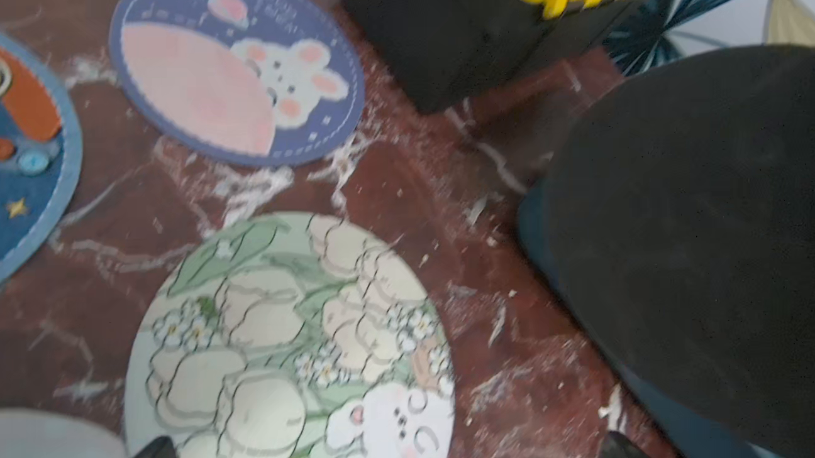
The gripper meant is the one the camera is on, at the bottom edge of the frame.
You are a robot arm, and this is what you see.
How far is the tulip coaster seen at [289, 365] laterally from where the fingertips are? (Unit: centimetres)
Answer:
Left 5 centimetres.
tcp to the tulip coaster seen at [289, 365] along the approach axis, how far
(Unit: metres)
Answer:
~0.11 metres.
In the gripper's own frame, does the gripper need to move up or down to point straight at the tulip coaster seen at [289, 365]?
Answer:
Down.
